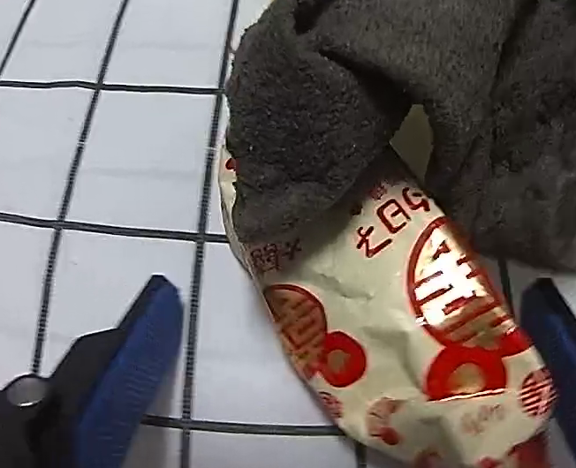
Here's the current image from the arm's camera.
Input: Range to the point at 200,192 in inches? Round it.
Output: 6 inches.
Input: what is distance of the point at 218,277 to the camera
Give it in inches. Round it.
Output: 5 inches.
Input: Please tell me the depth of the point at 508,418 as seen from the camera. Give it in inches. Round it.
Output: 3 inches.
Input: The point at 508,418 from the point at 11,252, distance in inches? Round it.
Output: 5 inches.
Input: Can you tell how far the point at 457,245 is from the camera in inches? Round it.
Output: 4 inches.
Input: Check if the point at 564,113 is closer to camera than the point at 11,252.
Output: Yes.
Input: depth of the point at 302,291
Give it in inches. Round it.
Output: 4 inches.
